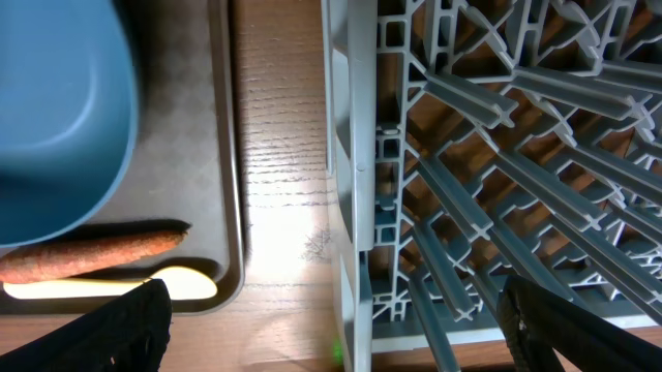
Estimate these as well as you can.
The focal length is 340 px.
- Checking: how far is point (81, 41) from my camera right now?
a: 7 in b: 5 in c: 10 in
- a
- Determine whether point (357, 267) or point (515, 51) is closer to the camera.
a: point (515, 51) b: point (357, 267)
- b
- How far is point (249, 250) away from point (96, 65)?
a: 2 in b: 12 in c: 3 in d: 6 in
- d
- which one closer to camera, point (335, 102) or point (249, 250)?
a: point (249, 250) b: point (335, 102)
- b
- Where along the depth axis is point (541, 151), counting from the camera?
a: 9 in b: 19 in
- a
- Can you estimate how far point (81, 41) is from point (357, 267)?
a: 8 in b: 2 in c: 4 in d: 1 in
- a
